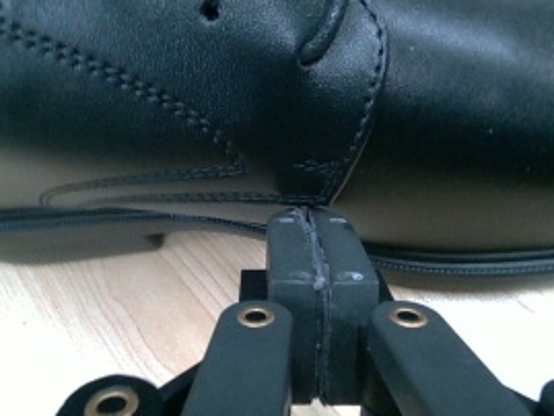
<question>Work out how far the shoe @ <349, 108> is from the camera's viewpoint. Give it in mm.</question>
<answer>87 mm</answer>
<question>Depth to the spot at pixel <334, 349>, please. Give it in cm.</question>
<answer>7.9 cm</answer>
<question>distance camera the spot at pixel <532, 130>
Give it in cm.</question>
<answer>9.0 cm</answer>
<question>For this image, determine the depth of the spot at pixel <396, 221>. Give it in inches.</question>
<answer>4.2 in</answer>
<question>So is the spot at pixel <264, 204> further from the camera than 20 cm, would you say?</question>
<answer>Nope</answer>
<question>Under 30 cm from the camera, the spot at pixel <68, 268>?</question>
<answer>Yep</answer>
